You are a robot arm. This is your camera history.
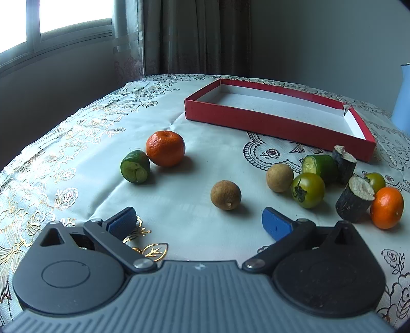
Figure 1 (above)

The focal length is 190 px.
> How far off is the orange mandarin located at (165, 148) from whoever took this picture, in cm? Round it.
roughly 20cm
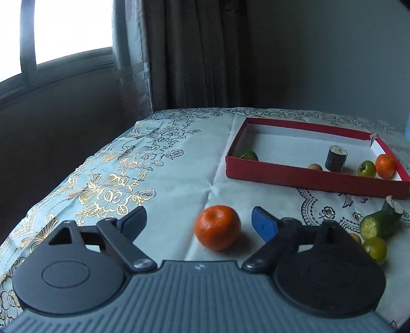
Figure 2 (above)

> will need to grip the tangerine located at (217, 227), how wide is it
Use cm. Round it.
roughly 4cm
